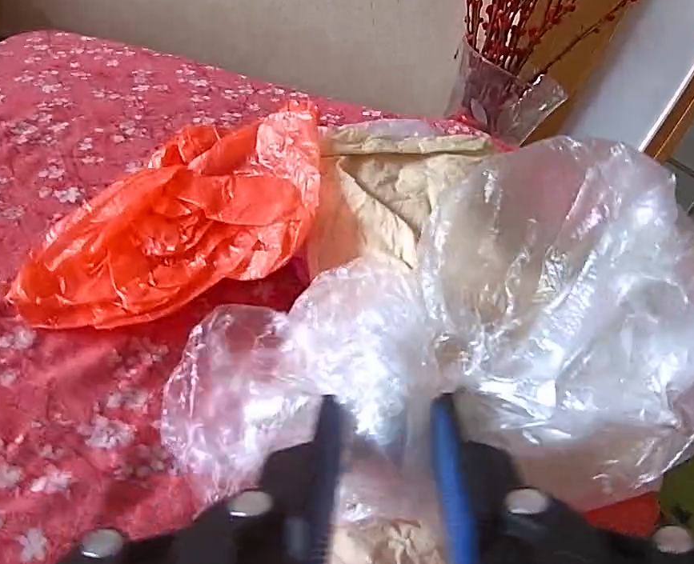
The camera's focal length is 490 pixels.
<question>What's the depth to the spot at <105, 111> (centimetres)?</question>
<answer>25.0 cm.</answer>
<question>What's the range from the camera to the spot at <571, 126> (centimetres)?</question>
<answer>84.7 cm.</answer>
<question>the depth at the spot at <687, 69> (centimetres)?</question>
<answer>72.0 cm.</answer>
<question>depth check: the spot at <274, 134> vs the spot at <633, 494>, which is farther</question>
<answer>The spot at <274, 134>.</answer>
